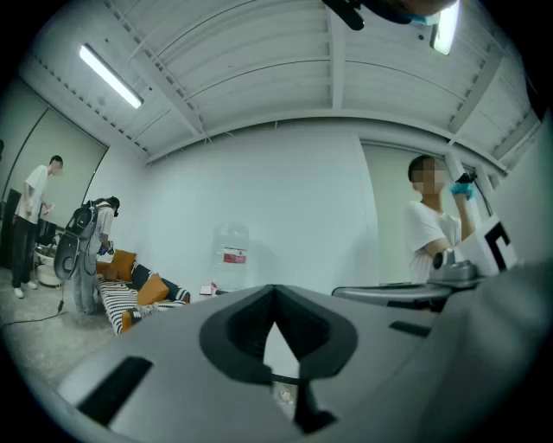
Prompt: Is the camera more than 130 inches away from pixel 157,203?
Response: no

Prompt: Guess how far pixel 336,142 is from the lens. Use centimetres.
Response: about 118.3 centimetres

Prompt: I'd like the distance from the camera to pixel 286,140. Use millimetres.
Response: about 1340 millimetres

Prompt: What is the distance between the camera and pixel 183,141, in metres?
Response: about 1.689 metres

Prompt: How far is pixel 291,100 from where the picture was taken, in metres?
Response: about 1.207 metres

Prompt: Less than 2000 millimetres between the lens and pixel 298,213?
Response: yes

